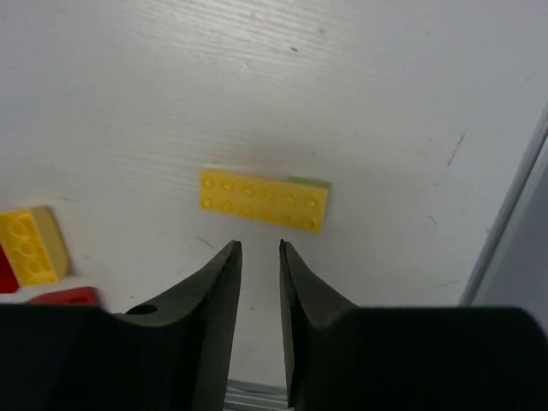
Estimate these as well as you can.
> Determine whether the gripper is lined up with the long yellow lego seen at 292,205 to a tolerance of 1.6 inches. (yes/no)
no
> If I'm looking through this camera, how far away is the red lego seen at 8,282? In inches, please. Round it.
about 10 inches
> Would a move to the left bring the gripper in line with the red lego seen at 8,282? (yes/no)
yes
